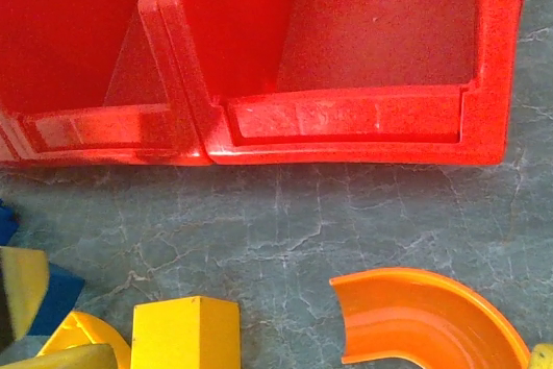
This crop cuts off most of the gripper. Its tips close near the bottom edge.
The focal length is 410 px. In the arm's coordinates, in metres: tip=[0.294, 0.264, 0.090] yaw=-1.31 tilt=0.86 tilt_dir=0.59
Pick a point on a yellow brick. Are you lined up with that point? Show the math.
Yellow brick: at (186, 355)
Going straight down, the gripper lands at: (378, 363)
Gap right in the image ≈ -0.070 m
Gap up in the image ≈ 0.002 m
Image right, in the arm's axes = (cos(yaw), sin(yaw)) = (cos(-1.31), sin(-1.31)) = (0.258, -0.966)
Image up, in the arm's axes = (-sin(yaw), cos(yaw)) = (0.966, 0.258)
Move = gap right * image right + gap up * image up = -0.070 * (0.258, -0.966) + 0.002 * (0.966, 0.258) = (-0.016, 0.068) m
Goal = tip + move = (0.294, 0.264) + (-0.016, 0.068) = (0.278, 0.332) m
Length of the move = sqrt((-0.016)^2 + 0.068^2) = 0.070 m
Lined up (within 0.02 m)? 0.070 >= 0.02, so no
